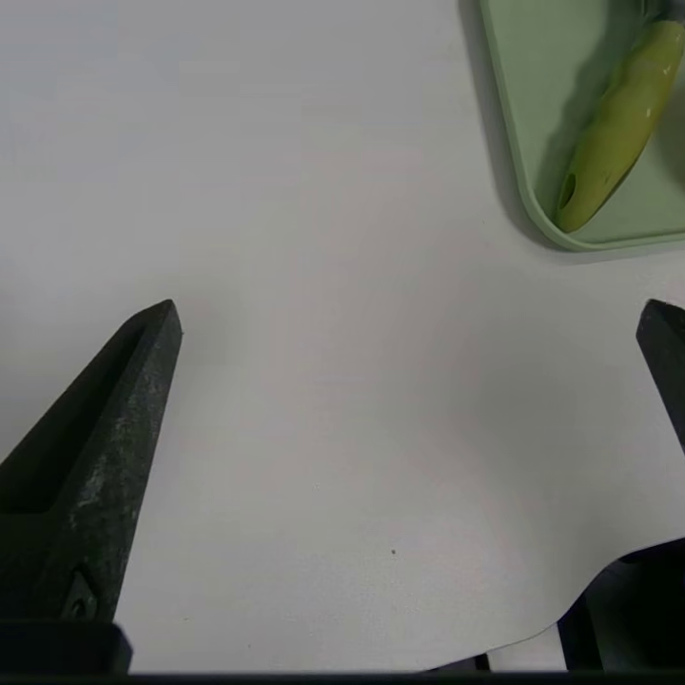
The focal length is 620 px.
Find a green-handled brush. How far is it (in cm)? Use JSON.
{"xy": [616, 134], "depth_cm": 28.2}
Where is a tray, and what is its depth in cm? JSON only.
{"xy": [557, 41], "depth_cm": 31.4}
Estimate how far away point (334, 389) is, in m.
0.267
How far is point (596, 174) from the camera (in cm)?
28.0
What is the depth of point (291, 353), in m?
0.265
